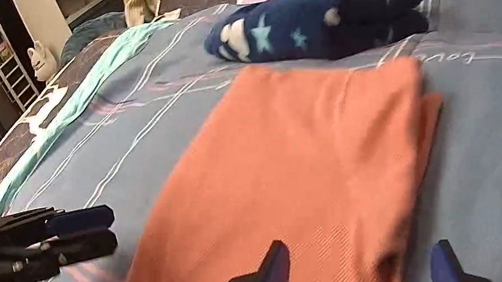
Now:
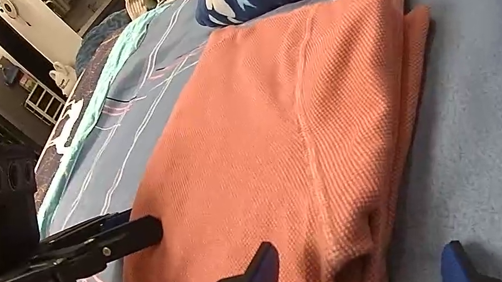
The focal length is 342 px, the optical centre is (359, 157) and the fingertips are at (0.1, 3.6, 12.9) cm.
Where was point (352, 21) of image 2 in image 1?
[391, 94]
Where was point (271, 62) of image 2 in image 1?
[308, 107]
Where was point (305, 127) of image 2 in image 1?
[344, 163]
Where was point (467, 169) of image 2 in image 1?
[462, 210]
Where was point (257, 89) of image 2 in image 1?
[294, 125]
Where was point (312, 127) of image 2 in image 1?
[352, 164]
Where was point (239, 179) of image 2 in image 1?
[275, 194]
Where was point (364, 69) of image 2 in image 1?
[399, 129]
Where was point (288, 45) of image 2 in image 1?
[326, 98]
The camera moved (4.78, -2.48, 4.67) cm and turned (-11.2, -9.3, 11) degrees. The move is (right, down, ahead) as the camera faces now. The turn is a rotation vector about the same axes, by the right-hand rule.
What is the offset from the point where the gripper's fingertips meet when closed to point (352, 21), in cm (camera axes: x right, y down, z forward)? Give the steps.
Same point in image 1: (391, 94)
Lens distortion: small
Without the rotation = (391, 94) rotated by (11.2, 9.3, -11) degrees = (431, 8)
Disparity in x = 431 - 352 = 79 px
Pixels from centre = 431 - 359 = 72 px
Depth = (focal length * move right - pixels from centre * move ahead) / disparity = (342 * 4.78 - 72 * 4.67) / 79 = (1634.76 - 336.24) / 79 = 1298.52 / 79 = 16.4 cm
Right of the camera: about -0.3 cm
Down from the camera: about -6.9 cm
From the fingertips = (right, down, depth) - fingertips = (-0.3, -6.9, 16.4) - (0.1, 3.6, 12.9) = (-0.4, -10.5, 3.5) cm
Between the fingers? no
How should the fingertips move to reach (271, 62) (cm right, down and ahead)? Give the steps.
Same point in image 1: (308, 107)
Lens distortion: small
Without the rotation = (308, 107) rotated by (11.2, 9.3, -11) degrees = (347, 43)
Disparity in x = 347 - 271 = 76 px
Pixels from centre = 347 - 359 = -12 px
Depth = (focal length * move right - pixels from centre * move ahead) / disparity = (342 * 4.78 - (-12) * 4.67) / 76 = (1634.76 - (-56.04)) / 76 = 1690.8 / 76 = 22.2 cm
Right of the camera: about -6.0 cm
Down from the camera: about -6.5 cm
From the fingertips = (right, down, depth) - fingertips = (-6.0, -6.5, 22.2) - (0.1, 3.6, 12.9) = (-6.1, -10.1, 9.3) cm
Between the fingers? no
